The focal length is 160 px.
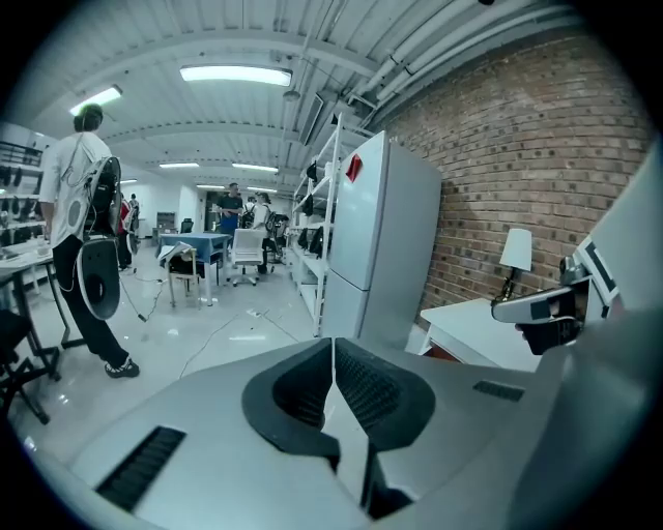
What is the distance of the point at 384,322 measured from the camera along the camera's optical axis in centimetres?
167.3

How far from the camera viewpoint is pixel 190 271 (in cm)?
259.4

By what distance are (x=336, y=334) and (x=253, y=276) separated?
4112 mm

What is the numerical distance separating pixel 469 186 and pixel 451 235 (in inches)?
25.45

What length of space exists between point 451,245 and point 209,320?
413.3 cm

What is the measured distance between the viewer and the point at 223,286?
403.6cm

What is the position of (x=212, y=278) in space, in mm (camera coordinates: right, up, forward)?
(-3849, -509, 4371)

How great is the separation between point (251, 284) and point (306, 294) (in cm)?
213.4

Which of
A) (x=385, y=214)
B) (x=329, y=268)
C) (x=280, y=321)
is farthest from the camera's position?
(x=280, y=321)

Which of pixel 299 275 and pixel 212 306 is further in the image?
pixel 299 275

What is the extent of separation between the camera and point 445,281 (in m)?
1.694

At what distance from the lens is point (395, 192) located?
1.366 meters

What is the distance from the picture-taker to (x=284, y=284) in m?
4.851

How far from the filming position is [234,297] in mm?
3541

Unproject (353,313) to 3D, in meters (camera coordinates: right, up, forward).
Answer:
(0.225, -0.510, 1.550)

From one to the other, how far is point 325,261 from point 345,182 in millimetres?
1128

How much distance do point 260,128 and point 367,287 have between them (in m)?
6.703

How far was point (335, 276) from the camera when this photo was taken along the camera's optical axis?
6.570 ft

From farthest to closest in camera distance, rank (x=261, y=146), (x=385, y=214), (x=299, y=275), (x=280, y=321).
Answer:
1. (x=261, y=146)
2. (x=299, y=275)
3. (x=280, y=321)
4. (x=385, y=214)

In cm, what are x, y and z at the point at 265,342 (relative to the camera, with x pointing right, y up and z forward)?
(-107.2, -128.5, 228.6)

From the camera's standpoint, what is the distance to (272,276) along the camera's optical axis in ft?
17.672

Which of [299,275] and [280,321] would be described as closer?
[280,321]
